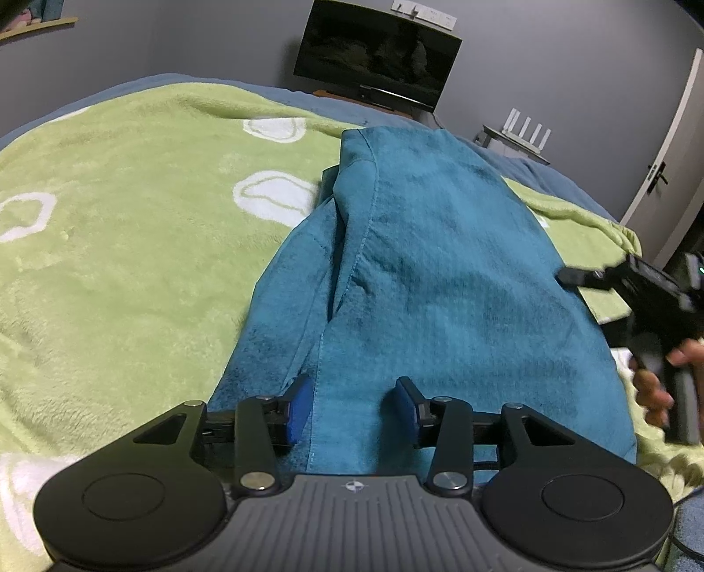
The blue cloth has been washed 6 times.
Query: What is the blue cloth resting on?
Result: It is resting on a light green blanket with white patterns.
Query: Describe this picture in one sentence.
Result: A black gripper is in front of a blue cloth on a green and white blanket, with a hand holding a black device on the right and a dark screen against a grey wall behind.
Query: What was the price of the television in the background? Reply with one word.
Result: Unknown
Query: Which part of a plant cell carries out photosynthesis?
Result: The chloroplast
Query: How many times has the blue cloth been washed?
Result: The blue cloth has been washed 6 times.
Query: distance camera the blue sheet at pixel (x=550, y=176)
(Unit: centimetres)
Result: Looks like 88.4 centimetres.
